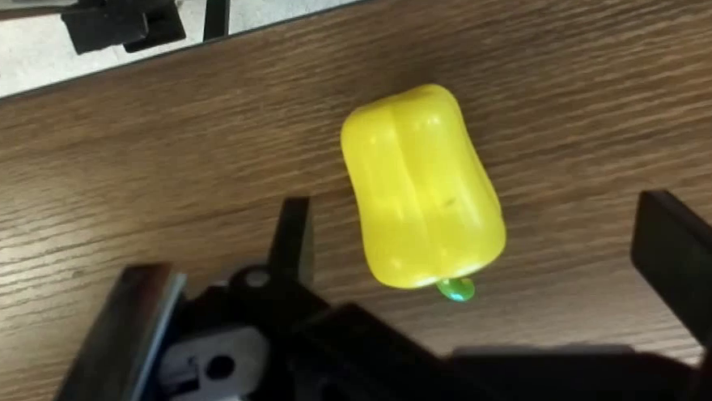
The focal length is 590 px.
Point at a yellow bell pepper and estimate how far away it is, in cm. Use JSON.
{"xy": [425, 192], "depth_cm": 16.3}
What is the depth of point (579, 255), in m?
0.21
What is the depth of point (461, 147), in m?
0.17
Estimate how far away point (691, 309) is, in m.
0.13
